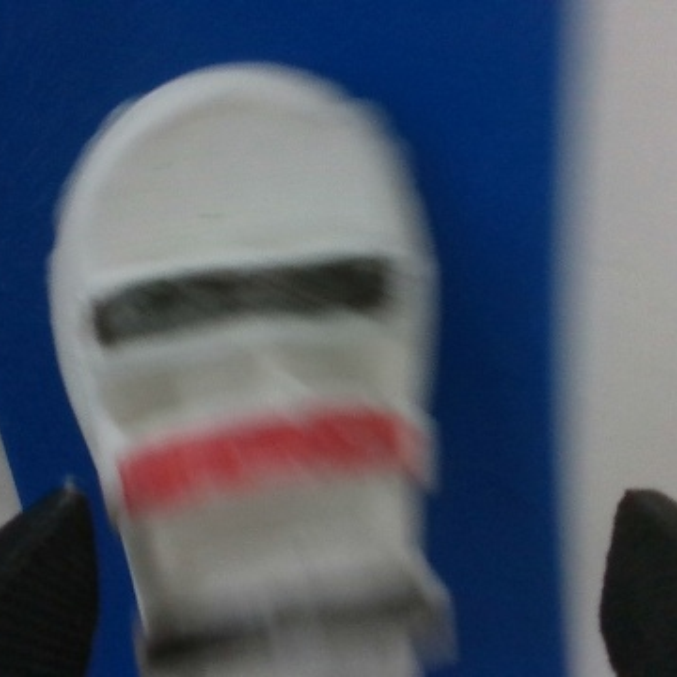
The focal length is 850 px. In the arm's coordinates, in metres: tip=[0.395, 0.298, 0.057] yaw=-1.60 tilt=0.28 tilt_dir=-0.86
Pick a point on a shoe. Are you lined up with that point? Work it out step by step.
Shoe: at (247, 358)
Where the gripper would land: (316, 529)
Error right in the image: about -0.010 m
Error up in the image: about 0.026 m
Image right, in the arm's axes = (cos(yaw), sin(yaw)) = (cos(-1.60), sin(-1.60)) = (-0.029, -1.000)
Image up, in the arm's axes = (-sin(yaw), cos(yaw)) = (1.000, -0.029)
Move = error right * image right + error up * image up = -0.010 * (-0.029, -1.000) + 0.026 * (1.000, -0.029) = (0.026, 0.009) m
Target = tip + move = (0.395, 0.298) + (0.026, 0.009) = (0.421, 0.307) m
Distance to move = sqrt(0.026^2 + 0.009^2) = 0.028 m
Lined up (within 0.02 m)? 0.028 >= 0.02, so no
